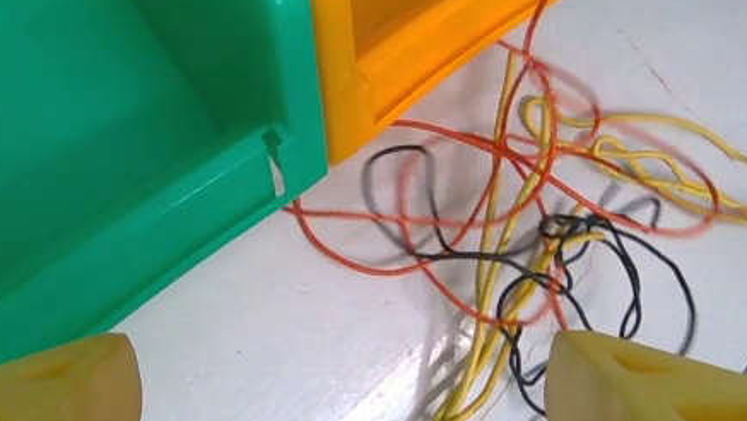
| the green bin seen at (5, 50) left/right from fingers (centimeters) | left 9.3 |
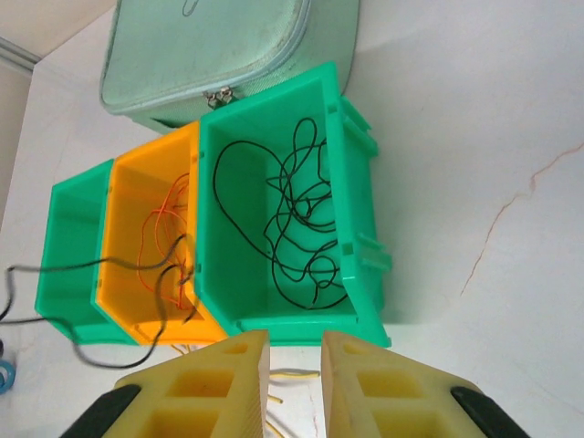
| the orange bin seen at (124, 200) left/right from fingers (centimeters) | left 16.3 |
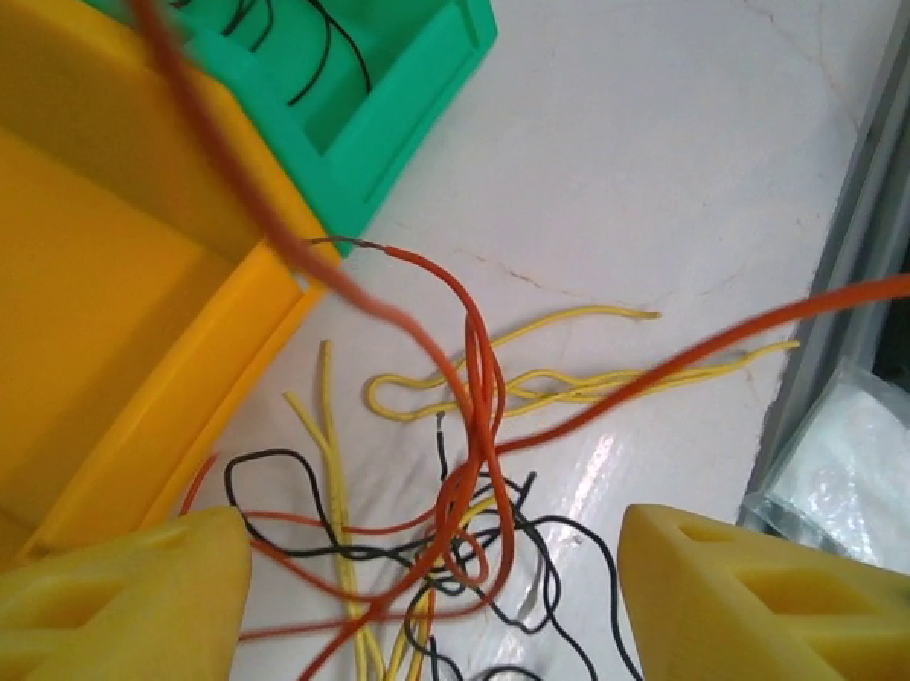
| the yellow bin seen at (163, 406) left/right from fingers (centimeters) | left 6.7 |
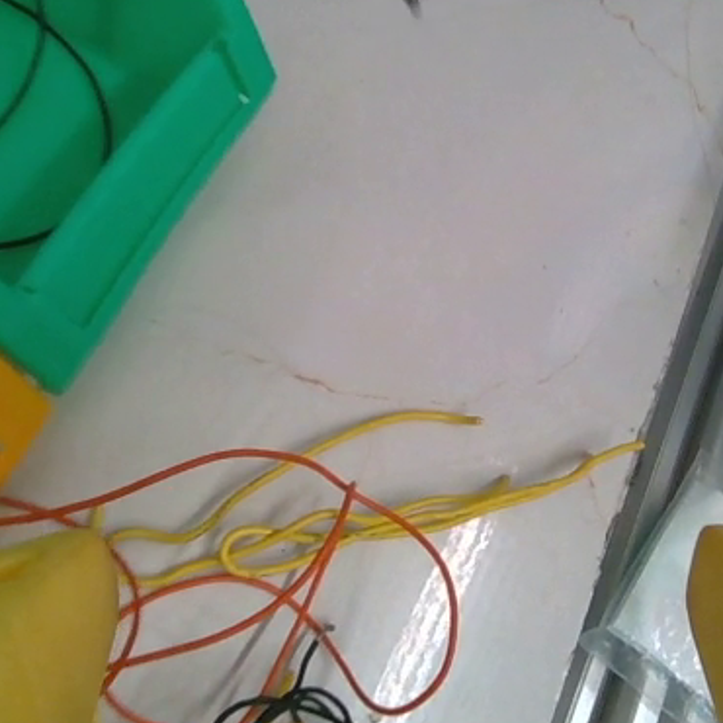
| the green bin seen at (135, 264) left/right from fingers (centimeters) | left 6.9 |
